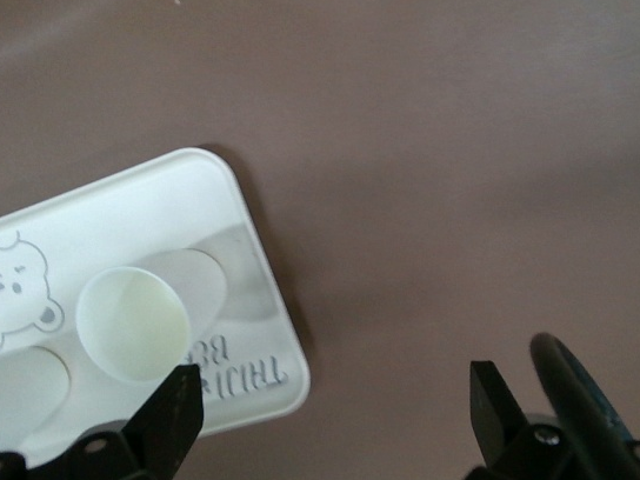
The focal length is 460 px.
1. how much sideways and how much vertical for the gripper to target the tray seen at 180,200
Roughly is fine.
0.13 meters to the left, 0.04 meters up
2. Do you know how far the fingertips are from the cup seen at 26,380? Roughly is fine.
About 0.36 meters
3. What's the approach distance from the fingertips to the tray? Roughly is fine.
About 0.19 meters
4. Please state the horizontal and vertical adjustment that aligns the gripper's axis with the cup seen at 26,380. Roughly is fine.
0.27 meters to the left, 0.12 meters down
